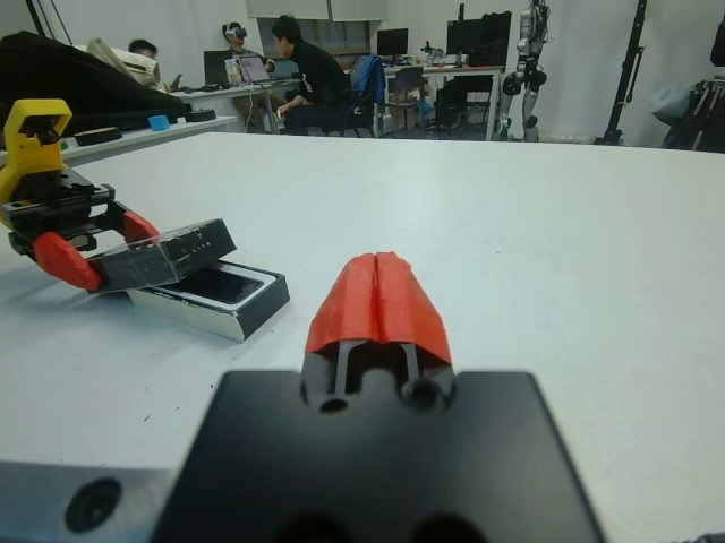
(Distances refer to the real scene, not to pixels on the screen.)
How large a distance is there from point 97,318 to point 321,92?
8.695ft

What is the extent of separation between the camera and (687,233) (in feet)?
1.009

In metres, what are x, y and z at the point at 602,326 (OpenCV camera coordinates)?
(0.142, 0.021, 0.210)

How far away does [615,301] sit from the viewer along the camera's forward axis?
0.230m

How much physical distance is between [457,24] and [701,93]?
207.4cm

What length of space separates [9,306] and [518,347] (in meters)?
0.386

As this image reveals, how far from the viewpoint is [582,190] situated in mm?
417

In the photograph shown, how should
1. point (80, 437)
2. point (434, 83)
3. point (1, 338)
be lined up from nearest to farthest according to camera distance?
1. point (80, 437)
2. point (1, 338)
3. point (434, 83)

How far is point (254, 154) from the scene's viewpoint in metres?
0.699

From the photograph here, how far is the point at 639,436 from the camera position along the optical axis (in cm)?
14.8

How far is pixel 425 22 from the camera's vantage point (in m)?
3.520

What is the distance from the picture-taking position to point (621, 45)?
2549 millimetres

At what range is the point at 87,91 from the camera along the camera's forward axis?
1050 mm

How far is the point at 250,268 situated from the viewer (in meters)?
0.247

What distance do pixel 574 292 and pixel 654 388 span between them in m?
0.087

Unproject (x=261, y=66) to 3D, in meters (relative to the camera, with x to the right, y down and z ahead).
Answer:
(-1.062, -2.150, 3.182)

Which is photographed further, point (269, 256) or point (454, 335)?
point (269, 256)

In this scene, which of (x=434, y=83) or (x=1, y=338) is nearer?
(x=1, y=338)

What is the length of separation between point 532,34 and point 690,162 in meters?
2.765

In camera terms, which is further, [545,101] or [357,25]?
[357,25]

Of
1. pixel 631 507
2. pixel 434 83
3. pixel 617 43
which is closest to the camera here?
pixel 631 507

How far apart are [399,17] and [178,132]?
143.58 inches

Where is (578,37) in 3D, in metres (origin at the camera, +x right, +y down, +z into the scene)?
(1.651, -2.061, 2.676)
